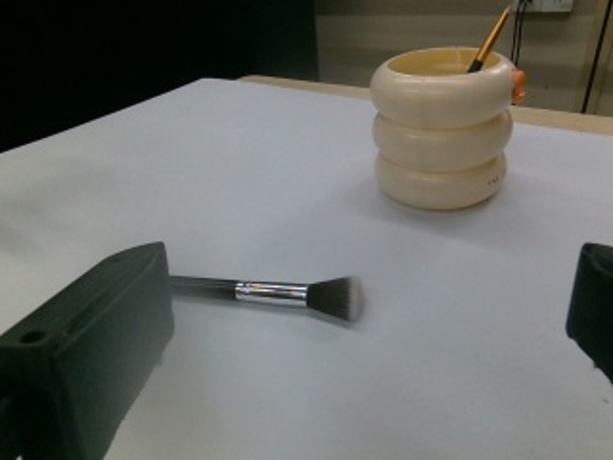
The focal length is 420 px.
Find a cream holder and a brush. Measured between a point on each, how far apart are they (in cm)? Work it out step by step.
Cream holder: pixel (443, 119), depth ≈ 26.8 cm
Brush: pixel (332, 298), depth ≈ 23.3 cm
Gap across the image ≈ 13.0 cm
Depth gap = 26.8 - 23.3 = 3.5 cm
Total distance = √(gap across the image² + depth gap²) = √(13.0² + 3.5²) = 13.5 cm
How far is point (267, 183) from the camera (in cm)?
38.2
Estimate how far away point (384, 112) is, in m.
0.295
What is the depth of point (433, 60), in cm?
33.0
